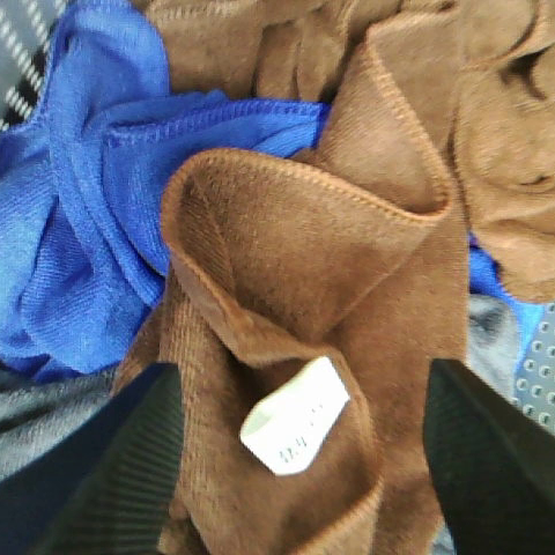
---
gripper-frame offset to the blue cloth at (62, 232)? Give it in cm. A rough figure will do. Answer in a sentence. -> To touch the blue cloth at (62, 232), the robot must shift its gripper 8 centimeters left, 1 centimeter up and 8 centimeters forward.
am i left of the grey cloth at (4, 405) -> no
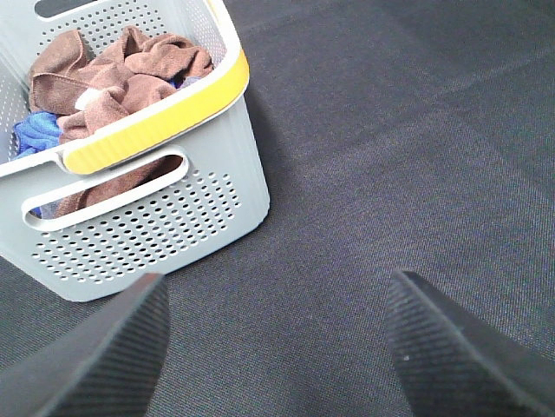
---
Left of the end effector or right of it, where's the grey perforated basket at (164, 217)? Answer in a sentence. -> The side of the gripper that the grey perforated basket at (164, 217) is on is the left.
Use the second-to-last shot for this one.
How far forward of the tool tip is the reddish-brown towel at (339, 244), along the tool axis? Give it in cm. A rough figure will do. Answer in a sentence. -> The fingertips would come level with the reddish-brown towel at (339, 244) after a forward move of 8 centimeters.
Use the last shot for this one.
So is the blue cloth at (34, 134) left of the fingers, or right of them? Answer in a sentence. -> To bring the tool in line with the blue cloth at (34, 134), nudge it left.
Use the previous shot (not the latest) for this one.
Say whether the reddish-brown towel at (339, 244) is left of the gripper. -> no
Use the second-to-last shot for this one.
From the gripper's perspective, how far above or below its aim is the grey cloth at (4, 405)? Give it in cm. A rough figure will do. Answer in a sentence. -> The gripper-frame vertical offset from the gripper line to the grey cloth at (4, 405) comes out to 4 centimeters down.
